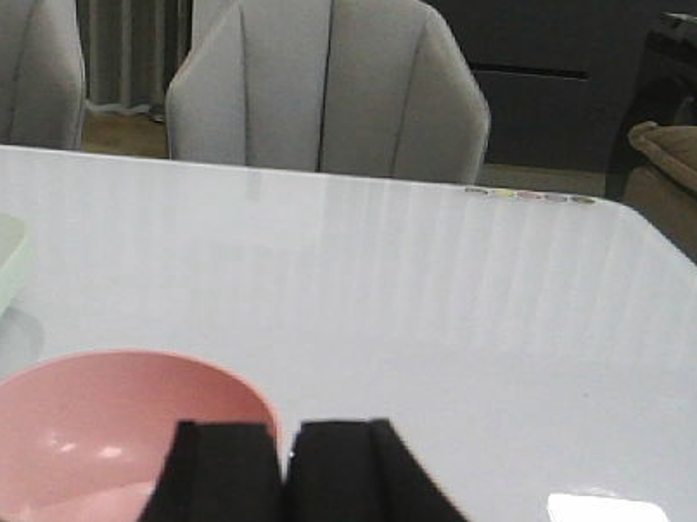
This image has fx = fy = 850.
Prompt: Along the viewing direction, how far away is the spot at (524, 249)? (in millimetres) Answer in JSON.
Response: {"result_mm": 775}

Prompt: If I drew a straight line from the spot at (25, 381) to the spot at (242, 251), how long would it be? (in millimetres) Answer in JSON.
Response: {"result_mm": 331}

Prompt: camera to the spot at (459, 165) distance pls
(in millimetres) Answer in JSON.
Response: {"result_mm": 1261}

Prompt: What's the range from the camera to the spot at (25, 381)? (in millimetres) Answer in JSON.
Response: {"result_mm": 377}

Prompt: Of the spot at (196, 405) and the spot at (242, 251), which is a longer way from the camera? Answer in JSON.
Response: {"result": "spot at (242, 251)"}

